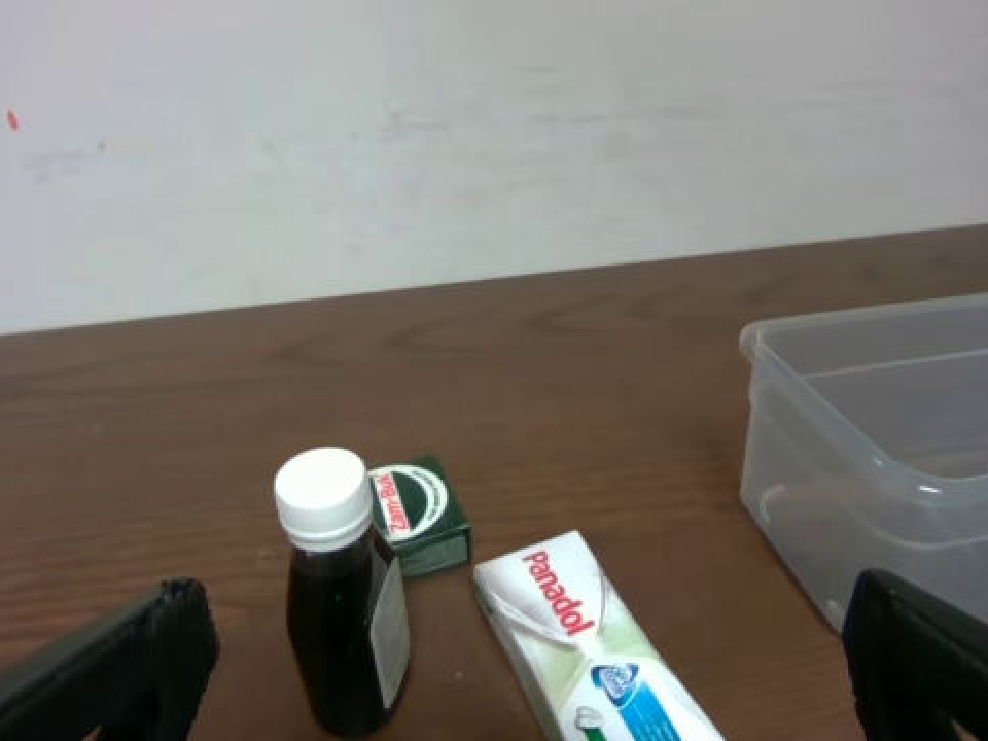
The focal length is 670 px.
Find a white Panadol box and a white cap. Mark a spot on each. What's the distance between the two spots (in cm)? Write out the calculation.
White Panadol box: pixel (606, 696), depth ~ 23.0 cm
White cap: pixel (324, 484), depth ~ 20.7 cm
Difference across the image ~ 11.9 cm
Depth difference = 23.0 - 20.7 = 2.3 cm
Total distance = sqrt(difference across the image**2 + depth difference**2) = sqrt(11.9**2 + 2.3**2) = 12.1 cm
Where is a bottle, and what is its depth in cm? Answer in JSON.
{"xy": [346, 616], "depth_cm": 21.9}
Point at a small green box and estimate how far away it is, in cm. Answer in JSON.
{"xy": [418, 515], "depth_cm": 32.0}
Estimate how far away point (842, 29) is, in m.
0.590
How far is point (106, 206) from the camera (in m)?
0.528
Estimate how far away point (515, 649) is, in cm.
26.0
